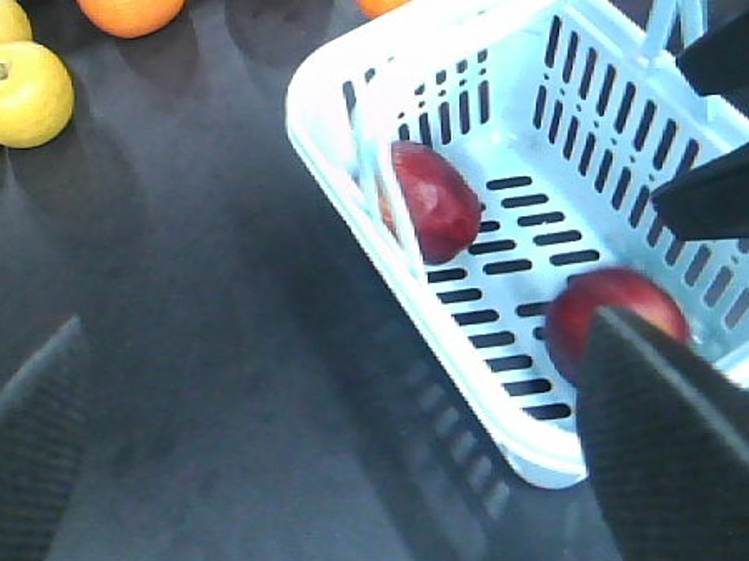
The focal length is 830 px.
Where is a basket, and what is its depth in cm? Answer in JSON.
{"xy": [323, 112], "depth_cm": 48.5}
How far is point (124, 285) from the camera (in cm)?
58.3
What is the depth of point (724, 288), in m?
0.470
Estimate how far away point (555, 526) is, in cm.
46.0
